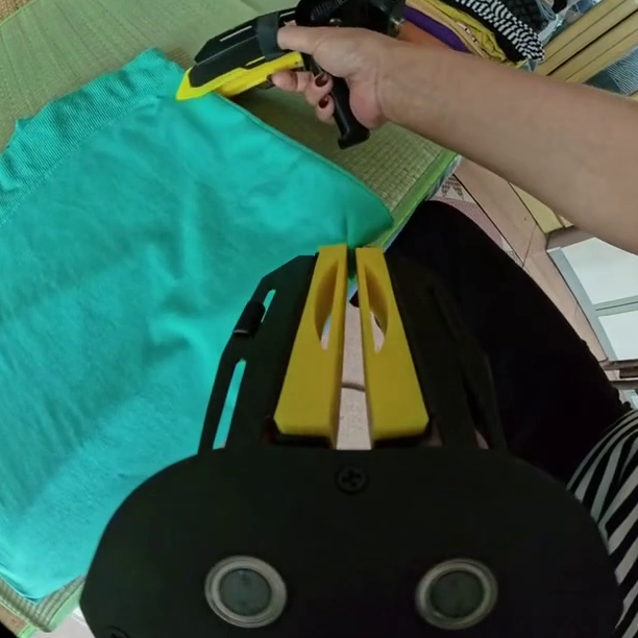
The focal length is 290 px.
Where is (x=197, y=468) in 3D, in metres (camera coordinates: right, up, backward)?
(-0.026, -0.033, -0.057)

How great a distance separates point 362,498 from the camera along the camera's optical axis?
5.1cm

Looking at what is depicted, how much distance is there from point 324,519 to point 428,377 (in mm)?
44

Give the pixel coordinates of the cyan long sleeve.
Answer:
[108, 312]

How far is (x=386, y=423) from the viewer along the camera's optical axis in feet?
0.224

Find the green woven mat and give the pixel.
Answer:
(55, 30)

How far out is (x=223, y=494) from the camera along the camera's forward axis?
2.10 inches

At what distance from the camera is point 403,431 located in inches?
2.63

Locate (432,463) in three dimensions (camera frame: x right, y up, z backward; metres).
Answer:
(0.022, -0.030, -0.054)

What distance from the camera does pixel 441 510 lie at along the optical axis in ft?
0.155

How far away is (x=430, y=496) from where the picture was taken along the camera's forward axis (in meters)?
0.050

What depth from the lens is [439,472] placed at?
0.172ft

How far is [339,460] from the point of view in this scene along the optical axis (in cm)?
5.7
